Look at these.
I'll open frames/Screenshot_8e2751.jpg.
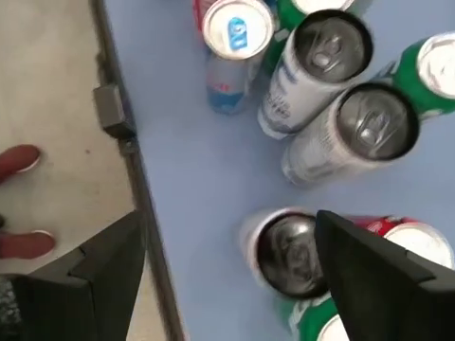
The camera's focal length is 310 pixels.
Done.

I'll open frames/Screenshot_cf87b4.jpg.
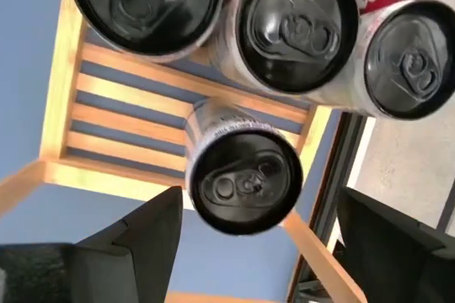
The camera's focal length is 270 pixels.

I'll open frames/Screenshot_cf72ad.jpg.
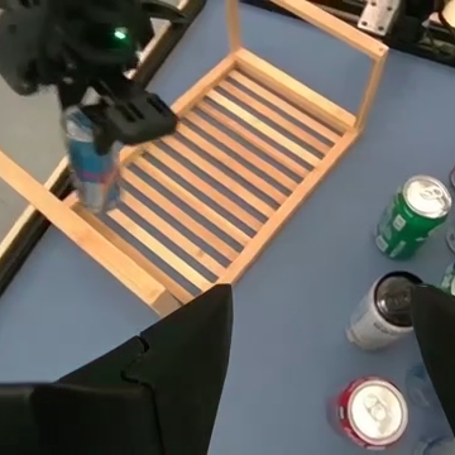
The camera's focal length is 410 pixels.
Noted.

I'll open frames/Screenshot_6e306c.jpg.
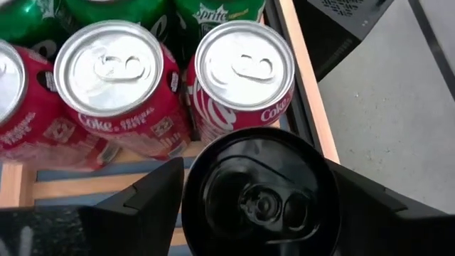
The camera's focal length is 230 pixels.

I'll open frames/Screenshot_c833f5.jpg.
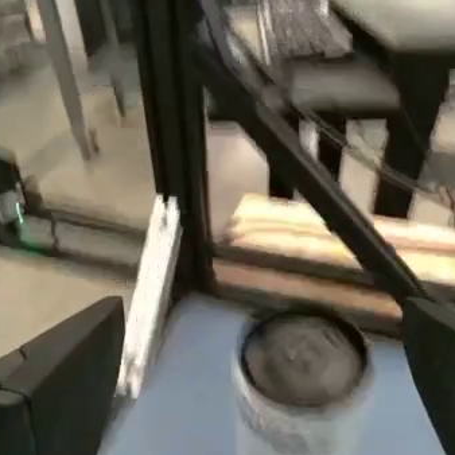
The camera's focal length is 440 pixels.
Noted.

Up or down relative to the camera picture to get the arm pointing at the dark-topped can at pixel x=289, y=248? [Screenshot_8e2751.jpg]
down
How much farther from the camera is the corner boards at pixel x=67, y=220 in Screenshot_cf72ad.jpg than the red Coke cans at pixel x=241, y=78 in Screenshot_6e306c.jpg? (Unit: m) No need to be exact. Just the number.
0.26
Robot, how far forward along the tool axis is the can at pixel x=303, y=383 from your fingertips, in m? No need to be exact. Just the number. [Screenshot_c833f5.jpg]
0.04
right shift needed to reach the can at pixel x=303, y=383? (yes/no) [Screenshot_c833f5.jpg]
Yes.
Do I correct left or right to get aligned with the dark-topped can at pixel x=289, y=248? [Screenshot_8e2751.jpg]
right
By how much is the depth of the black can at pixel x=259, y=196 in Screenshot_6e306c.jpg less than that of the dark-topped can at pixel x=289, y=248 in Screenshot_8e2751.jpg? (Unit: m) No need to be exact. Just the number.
0.10
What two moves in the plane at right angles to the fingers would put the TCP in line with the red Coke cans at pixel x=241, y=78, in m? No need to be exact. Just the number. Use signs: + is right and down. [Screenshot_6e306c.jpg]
(+0.00, -0.04)
